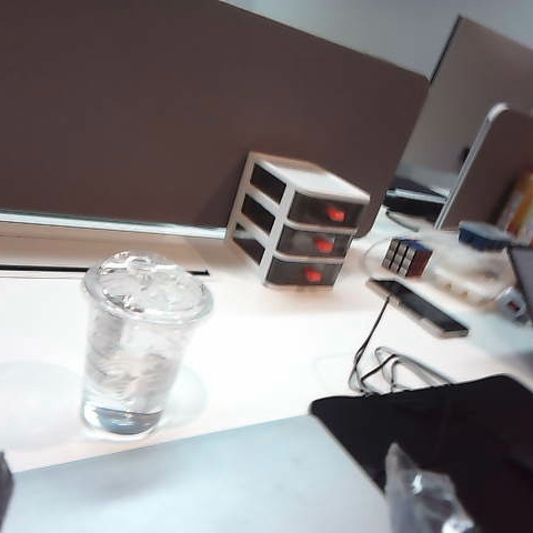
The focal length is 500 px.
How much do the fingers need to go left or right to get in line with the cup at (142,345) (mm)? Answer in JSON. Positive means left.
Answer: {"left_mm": 64}
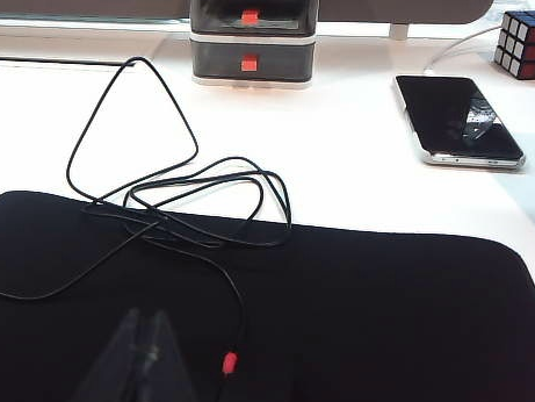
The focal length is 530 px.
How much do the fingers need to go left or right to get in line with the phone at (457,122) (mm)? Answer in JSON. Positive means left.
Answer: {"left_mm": -225}
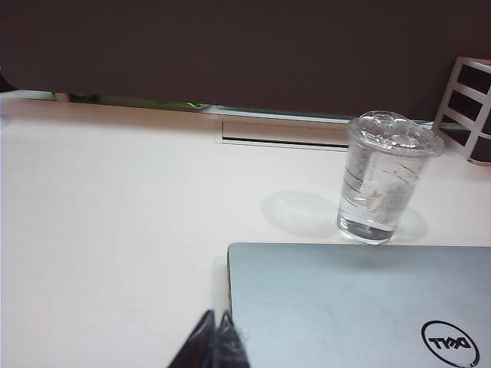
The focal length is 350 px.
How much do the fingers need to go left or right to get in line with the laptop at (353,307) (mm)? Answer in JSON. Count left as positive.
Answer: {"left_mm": -88}
